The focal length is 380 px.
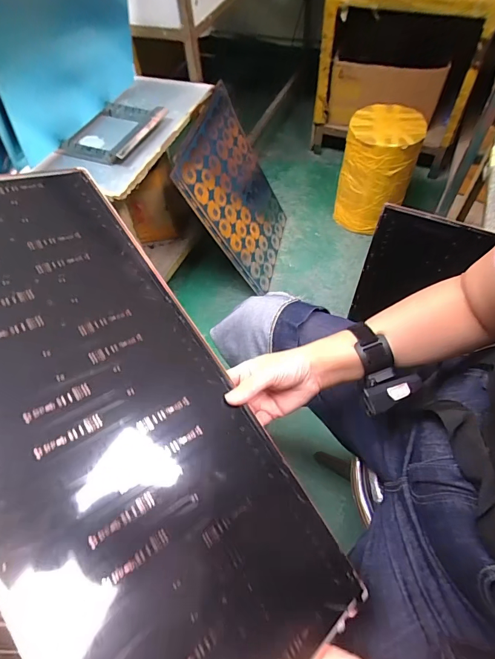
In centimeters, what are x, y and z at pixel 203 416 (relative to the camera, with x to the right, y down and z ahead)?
(-4.4, 8.7, 37.6)

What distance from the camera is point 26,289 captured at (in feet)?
1.195

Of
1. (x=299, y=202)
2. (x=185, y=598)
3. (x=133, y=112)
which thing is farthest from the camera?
(x=299, y=202)

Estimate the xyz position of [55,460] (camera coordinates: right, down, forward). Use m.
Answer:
(-0.157, 0.107, 0.308)

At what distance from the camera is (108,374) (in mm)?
358

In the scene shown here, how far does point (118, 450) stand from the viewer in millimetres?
332

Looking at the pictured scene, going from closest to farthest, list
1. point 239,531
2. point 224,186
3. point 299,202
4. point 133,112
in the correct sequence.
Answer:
point 239,531
point 133,112
point 224,186
point 299,202

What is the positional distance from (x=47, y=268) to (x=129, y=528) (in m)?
0.260

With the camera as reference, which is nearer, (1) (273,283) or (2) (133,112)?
(2) (133,112)

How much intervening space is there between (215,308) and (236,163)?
434 millimetres

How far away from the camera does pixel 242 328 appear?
622 mm

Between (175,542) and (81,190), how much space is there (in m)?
0.396

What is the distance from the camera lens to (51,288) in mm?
375

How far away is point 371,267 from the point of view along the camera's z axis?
2.283ft

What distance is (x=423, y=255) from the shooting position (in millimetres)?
636

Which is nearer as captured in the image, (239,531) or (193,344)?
(239,531)

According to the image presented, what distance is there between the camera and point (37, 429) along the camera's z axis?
31.2 centimetres

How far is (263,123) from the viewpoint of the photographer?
1.603 meters

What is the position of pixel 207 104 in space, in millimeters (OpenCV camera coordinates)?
(-103, -575, 960)

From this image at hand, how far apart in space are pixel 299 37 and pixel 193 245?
1404 millimetres

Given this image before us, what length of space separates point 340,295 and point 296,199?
1.654 ft

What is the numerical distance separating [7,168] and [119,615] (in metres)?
0.859
